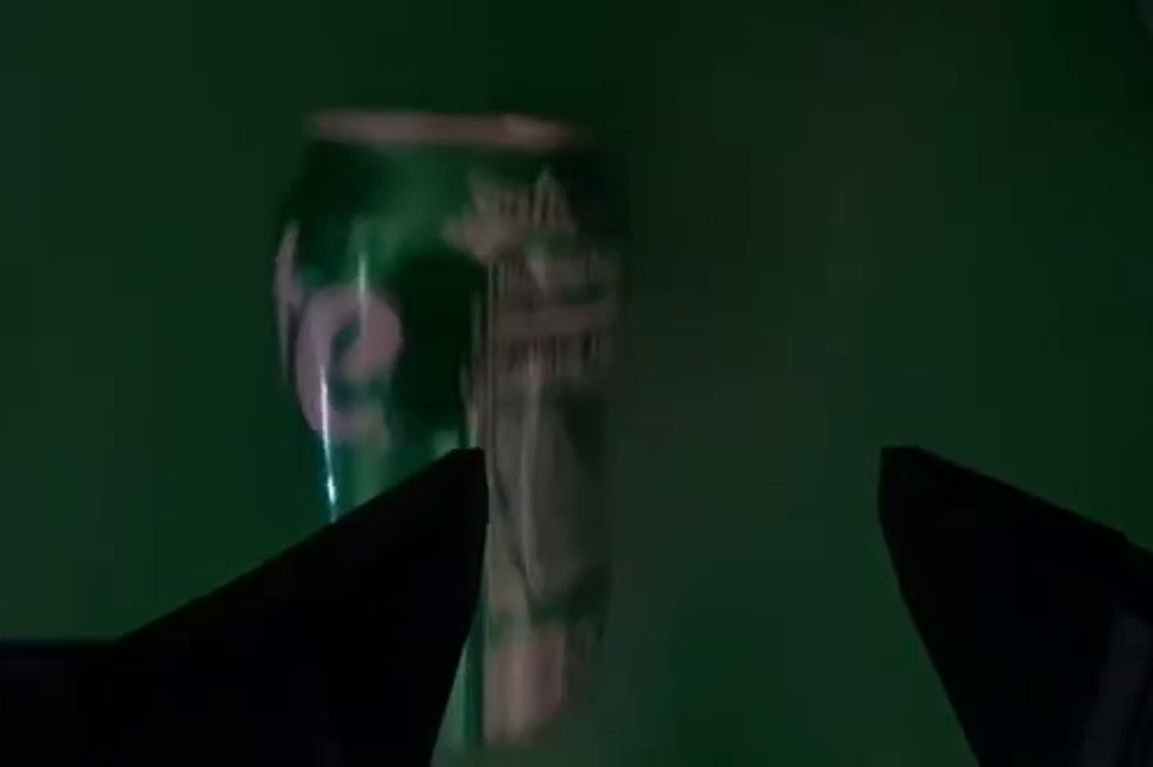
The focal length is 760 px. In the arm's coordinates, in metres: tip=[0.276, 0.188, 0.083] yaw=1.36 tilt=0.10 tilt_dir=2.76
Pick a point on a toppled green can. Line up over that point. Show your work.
Toppled green can: at (466, 394)
Going straight down, the gripper lands at: (643, 347)
Offset right in the image: about -0.038 m
Offset up in the image: about -0.001 m
Image right, in the arm's axes = (cos(yaw), sin(yaw)) = (cos(1.36), sin(1.36)) = (0.209, 0.978)
Image up, in the arm's axes = (-sin(yaw), cos(yaw)) = (-0.978, 0.209)
Move = offset right * image right + offset up * image up = -0.038 * (0.209, 0.978) + (-0.001) * (-0.978, 0.209) = (-0.007, -0.037) m
Target = tip + move = (0.276, 0.188) + (-0.007, -0.037) = (0.269, 0.151) m
Length of the move = sqrt((-0.007)^2 + (-0.037)^2) = 0.038 m
Already lined up (within 0.02 m)? 0.038 >= 0.02, so no
